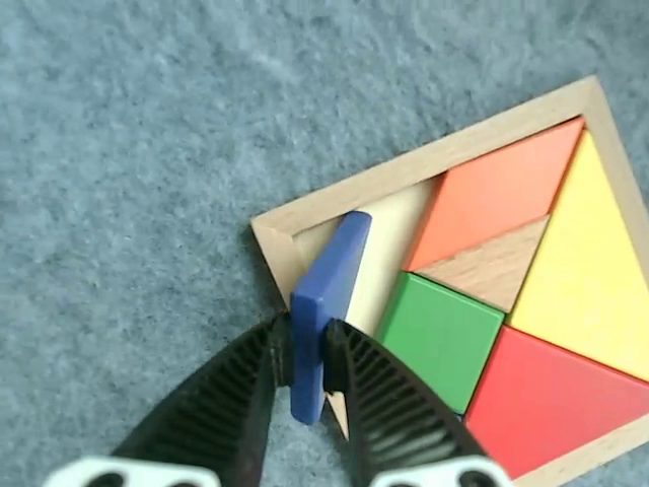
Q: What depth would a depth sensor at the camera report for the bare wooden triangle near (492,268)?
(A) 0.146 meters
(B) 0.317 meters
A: A
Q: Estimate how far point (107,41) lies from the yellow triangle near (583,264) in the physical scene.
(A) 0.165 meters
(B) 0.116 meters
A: A
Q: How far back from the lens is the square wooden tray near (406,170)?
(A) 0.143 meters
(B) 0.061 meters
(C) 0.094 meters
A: A
